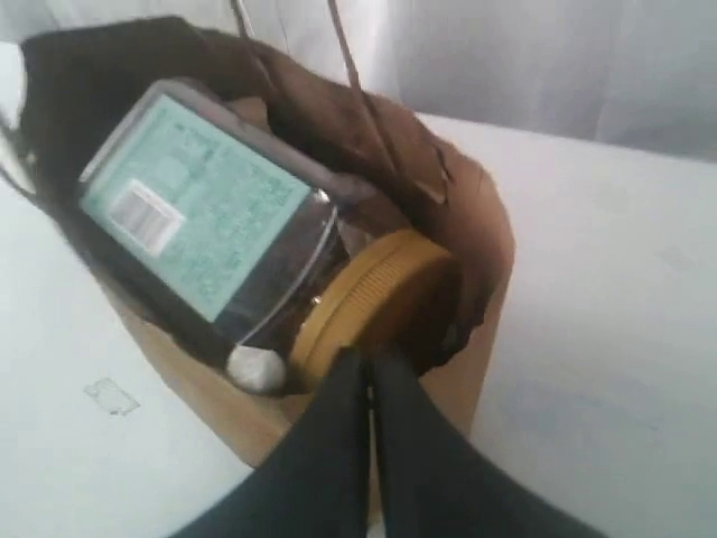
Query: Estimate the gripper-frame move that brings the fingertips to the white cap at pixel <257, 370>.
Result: 1.3 inches to the left; 1.5 inches down; 2.6 inches forward
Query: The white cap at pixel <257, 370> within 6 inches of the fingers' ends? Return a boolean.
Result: true
